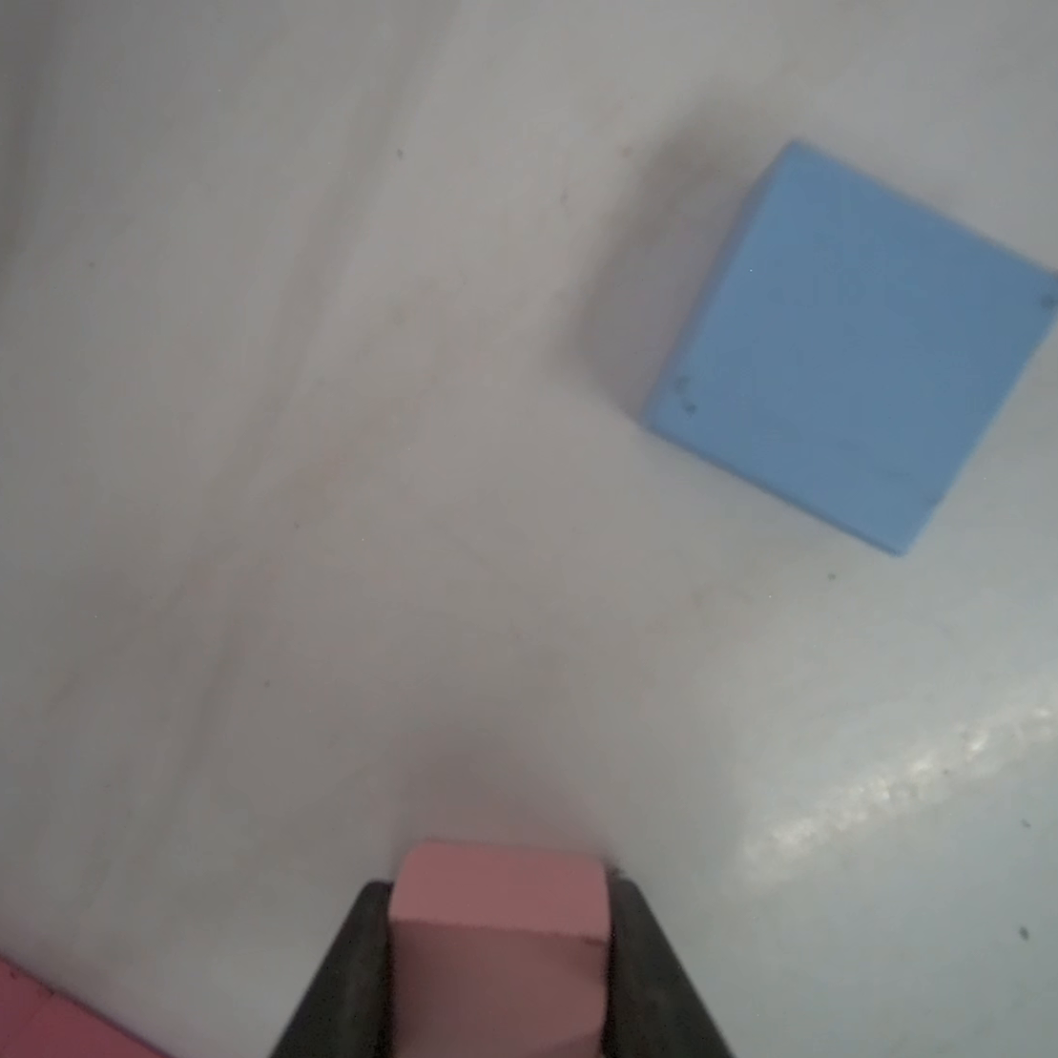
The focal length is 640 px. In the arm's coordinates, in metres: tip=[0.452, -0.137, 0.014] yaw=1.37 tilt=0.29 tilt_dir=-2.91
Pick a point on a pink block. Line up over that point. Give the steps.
Pink block: at (499, 970)
Spot straight below the gripper: (500, 921)
Error right in the image ≈ 0.000 m
Error up in the image ≈ 0.003 m
Image right, in the arm's axes = (cos(yaw), sin(yaw)) = (cos(1.37), sin(1.37)) = (0.199, 0.980)
Image up, in the arm's axes = (-sin(yaw), cos(yaw)) = (-0.980, 0.199)
Move = error right * image right + error up * image up = 0.000 * (0.199, 0.980) + 0.003 * (-0.980, 0.199) = (-0.003, 0.001) m
New position = tip + move = (0.452, -0.137) + (-0.003, 0.001) = (0.449, -0.136) m
Distance to move = sqrt((-0.003)^2 + 0.001^2) = 0.003 m
Lined up before the move (within 0.02 m)? 0.003 < 0.02, so yes
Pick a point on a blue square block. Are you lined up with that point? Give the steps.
Blue square block: at (851, 346)
Spot straight below the gripper: (500, 921)
Error right in the image ≈ 0.037 m
Error up in the image ≈ 0.075 m
Image right, in the arm's axes = (cos(yaw), sin(yaw)) = (cos(1.37), sin(1.37)) = (0.199, 0.980)
Image up, in the arm's axes = (-sin(yaw), cos(yaw)) = (-0.980, 0.199)
Move = error right * image right + error up * image up = 0.037 * (0.199, 0.980) + 0.075 * (-0.980, 0.199) = (-0.066, 0.051) m
New position = tip + move = (0.452, -0.137) + (-0.066, 0.051) = (0.386, -0.086) m
Distance to move = sqrt((-0.066)^2 + 0.051^2) = 0.083 m
Lined up (within 0.02 m)? 0.083 >= 0.02, so no
